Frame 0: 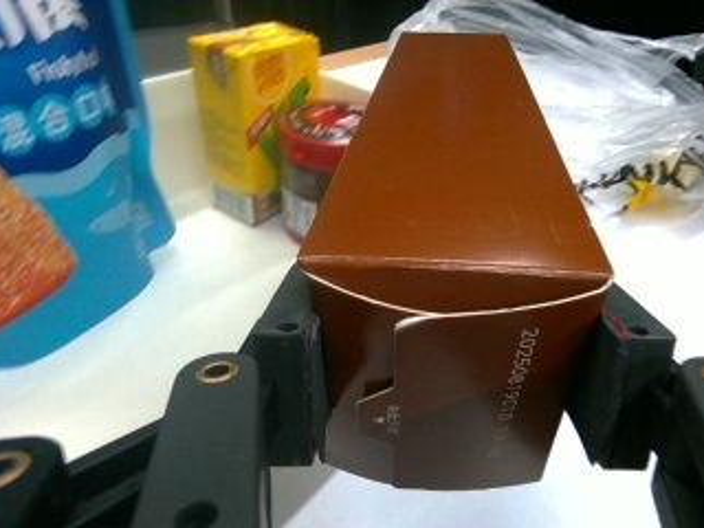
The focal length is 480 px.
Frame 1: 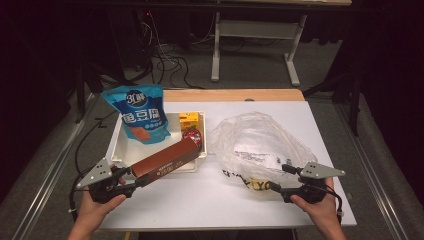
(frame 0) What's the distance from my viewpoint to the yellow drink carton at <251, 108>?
~265 mm
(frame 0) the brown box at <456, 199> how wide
~51 mm
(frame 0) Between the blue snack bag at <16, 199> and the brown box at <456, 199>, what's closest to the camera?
the brown box
